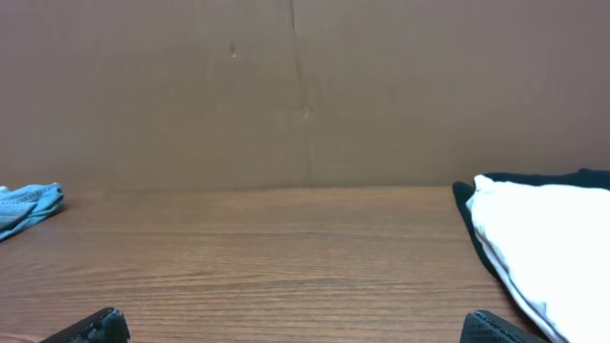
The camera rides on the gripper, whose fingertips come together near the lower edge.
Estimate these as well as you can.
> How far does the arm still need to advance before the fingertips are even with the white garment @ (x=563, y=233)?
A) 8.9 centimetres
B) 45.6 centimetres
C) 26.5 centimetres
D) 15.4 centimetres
C
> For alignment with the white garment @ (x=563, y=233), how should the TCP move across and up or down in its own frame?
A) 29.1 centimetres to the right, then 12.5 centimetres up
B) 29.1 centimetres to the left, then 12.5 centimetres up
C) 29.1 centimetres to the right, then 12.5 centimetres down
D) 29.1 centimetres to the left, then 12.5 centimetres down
C
